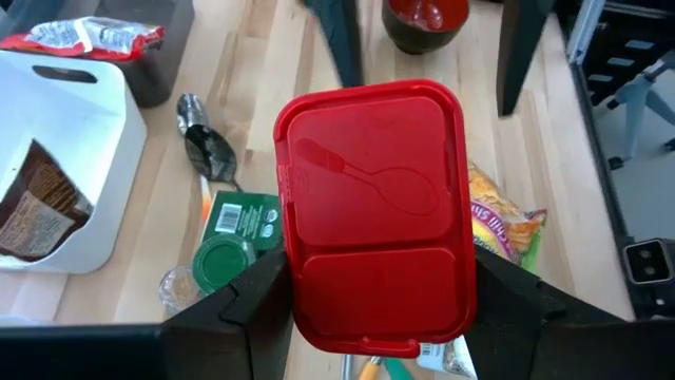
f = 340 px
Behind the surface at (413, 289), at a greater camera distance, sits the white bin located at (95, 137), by 29.4 cm.
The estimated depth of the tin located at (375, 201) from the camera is 8.3 cm.
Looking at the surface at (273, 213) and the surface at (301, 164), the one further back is the surface at (273, 213).
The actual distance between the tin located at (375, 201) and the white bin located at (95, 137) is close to 41.2 cm.
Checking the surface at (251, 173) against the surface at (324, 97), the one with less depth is the surface at (324, 97).
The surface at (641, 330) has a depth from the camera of 4.3 cm.
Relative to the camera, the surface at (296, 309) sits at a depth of 8.9 cm.
